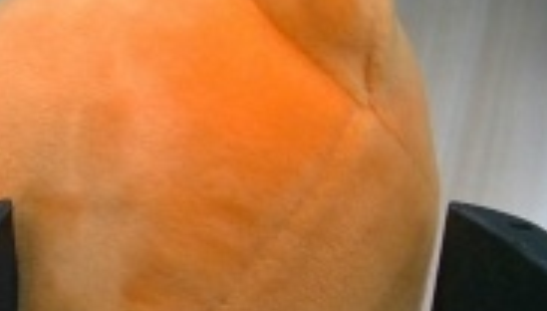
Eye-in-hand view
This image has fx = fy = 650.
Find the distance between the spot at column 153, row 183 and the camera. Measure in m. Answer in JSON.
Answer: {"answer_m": 0.087}
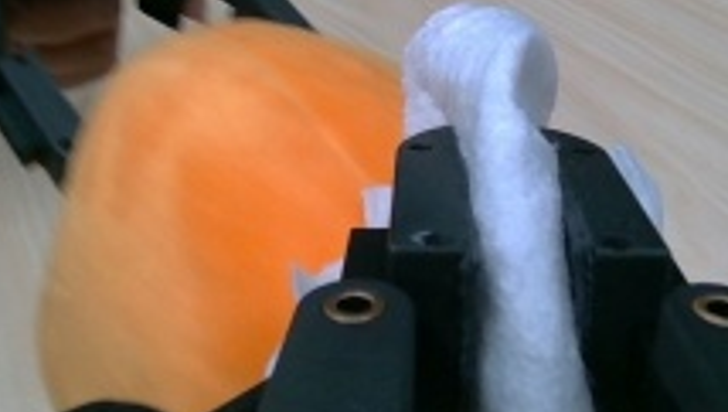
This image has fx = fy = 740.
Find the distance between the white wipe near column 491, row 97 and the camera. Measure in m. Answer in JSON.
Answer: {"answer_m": 0.098}
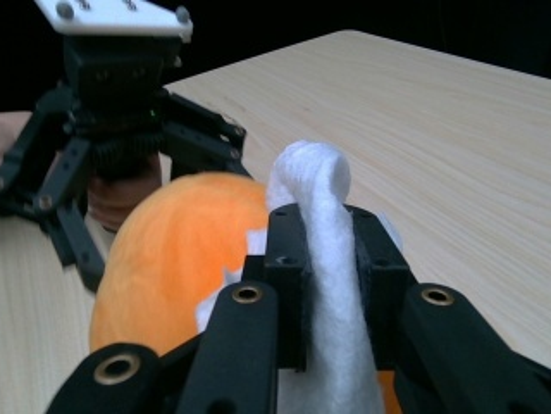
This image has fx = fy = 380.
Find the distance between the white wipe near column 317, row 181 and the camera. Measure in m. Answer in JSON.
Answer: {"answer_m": 0.102}
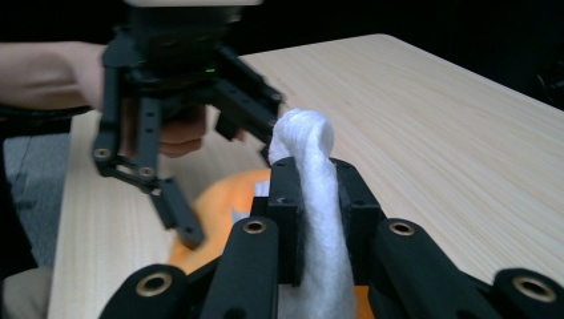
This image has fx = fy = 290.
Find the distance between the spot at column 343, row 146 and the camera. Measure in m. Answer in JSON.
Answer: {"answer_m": 0.330}
